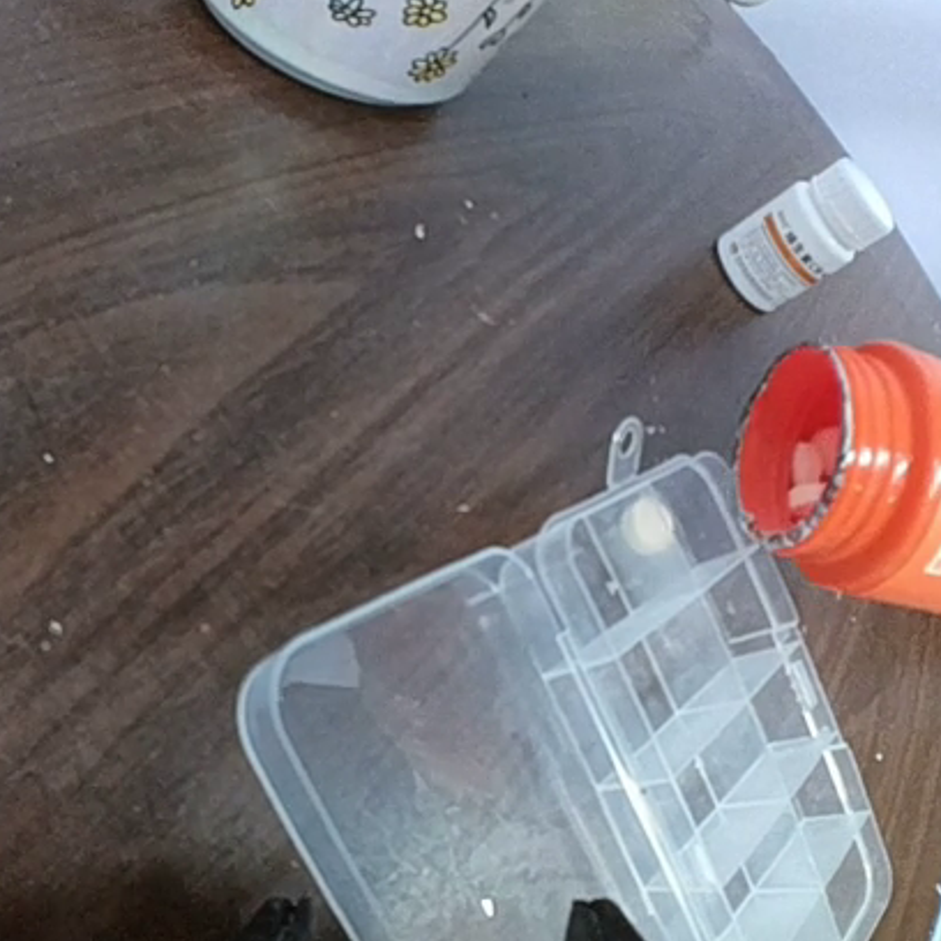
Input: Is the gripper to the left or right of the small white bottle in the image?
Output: Left
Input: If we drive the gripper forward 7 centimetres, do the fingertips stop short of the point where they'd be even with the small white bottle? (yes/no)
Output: Yes
